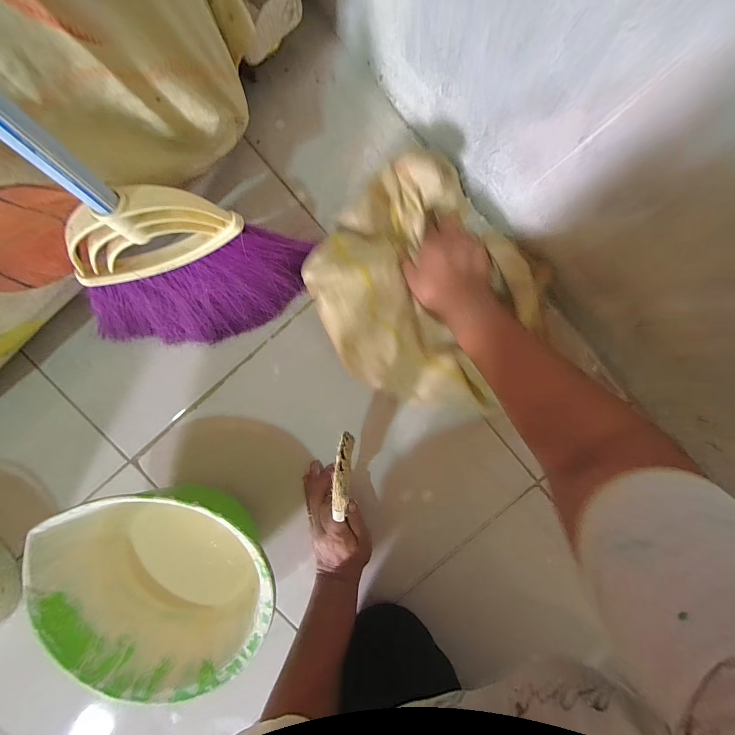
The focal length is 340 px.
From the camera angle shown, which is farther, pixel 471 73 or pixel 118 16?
pixel 471 73

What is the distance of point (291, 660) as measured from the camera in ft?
1.284

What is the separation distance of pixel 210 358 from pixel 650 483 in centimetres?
46.9

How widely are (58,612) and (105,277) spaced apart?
361mm

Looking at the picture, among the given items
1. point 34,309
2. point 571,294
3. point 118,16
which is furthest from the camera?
point 571,294

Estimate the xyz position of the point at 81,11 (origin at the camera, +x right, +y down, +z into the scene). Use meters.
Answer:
(-0.161, -0.201, 0.191)

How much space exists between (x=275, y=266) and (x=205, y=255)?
8.2 cm

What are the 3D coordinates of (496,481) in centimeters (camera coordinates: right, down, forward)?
(18.5, 16.4, 48.6)

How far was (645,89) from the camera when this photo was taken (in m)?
0.222

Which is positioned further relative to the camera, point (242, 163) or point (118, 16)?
point (242, 163)

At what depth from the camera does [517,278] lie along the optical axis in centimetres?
40.0

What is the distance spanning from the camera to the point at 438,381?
41.8cm

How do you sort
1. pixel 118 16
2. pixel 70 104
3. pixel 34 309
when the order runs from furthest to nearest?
1. pixel 34 309
2. pixel 70 104
3. pixel 118 16

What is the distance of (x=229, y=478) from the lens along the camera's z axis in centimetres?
49.6

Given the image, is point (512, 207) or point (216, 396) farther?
point (216, 396)

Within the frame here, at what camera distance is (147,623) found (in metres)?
0.408

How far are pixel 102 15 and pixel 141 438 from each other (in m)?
0.437

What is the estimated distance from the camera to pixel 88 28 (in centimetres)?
19.7

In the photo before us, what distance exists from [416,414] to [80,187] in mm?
394

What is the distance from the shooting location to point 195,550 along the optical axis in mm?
459

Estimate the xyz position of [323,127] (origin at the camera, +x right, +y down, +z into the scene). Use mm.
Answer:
(-57, -315, 445)

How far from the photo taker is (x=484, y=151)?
377 mm

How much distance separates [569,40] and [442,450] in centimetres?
43.0
